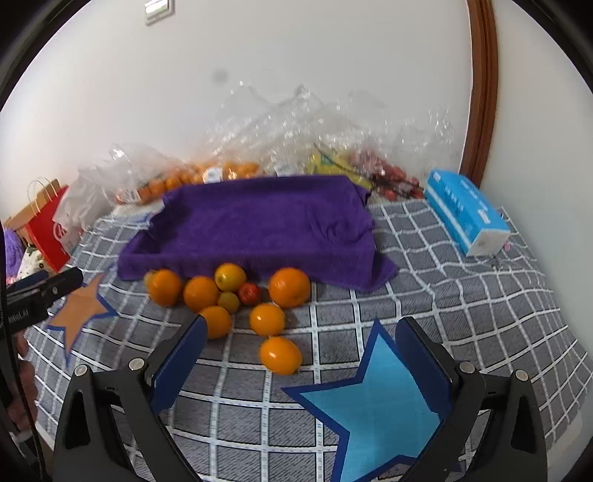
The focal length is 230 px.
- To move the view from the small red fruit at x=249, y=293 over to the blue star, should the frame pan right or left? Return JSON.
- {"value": "right"}
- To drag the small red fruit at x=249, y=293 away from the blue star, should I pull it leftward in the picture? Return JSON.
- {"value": "yes"}
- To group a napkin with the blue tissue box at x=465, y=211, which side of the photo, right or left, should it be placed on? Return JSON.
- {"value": "right"}
